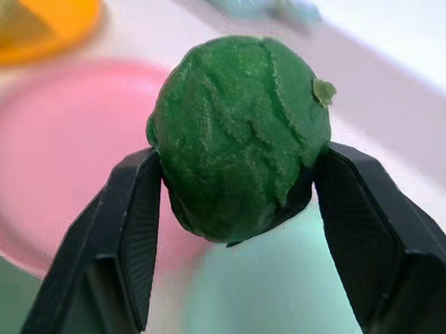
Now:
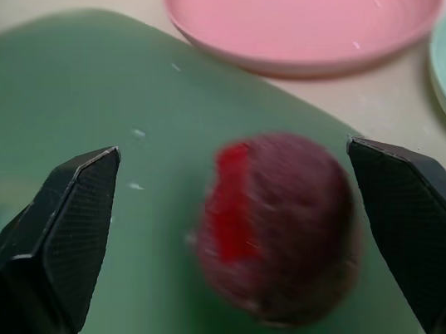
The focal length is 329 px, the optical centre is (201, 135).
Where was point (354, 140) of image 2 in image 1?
on the gripper
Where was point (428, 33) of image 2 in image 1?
hidden
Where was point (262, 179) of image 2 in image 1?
moved
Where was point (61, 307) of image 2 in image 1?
on the gripper
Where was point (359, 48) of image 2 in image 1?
hidden
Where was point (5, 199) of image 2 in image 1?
out of view
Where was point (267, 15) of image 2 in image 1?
[89, 169]
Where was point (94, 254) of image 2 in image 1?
on the gripper
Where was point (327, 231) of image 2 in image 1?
moved
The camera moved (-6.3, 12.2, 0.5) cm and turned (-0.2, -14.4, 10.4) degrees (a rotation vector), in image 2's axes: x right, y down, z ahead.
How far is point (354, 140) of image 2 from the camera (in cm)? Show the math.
Same point in image 1: it moves with the camera, so can't triangulate
Depth ≈ 9.7 cm
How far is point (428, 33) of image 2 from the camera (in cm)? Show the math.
Same point in image 1: hidden, so can't triangulate
Depth ≈ 21.1 cm
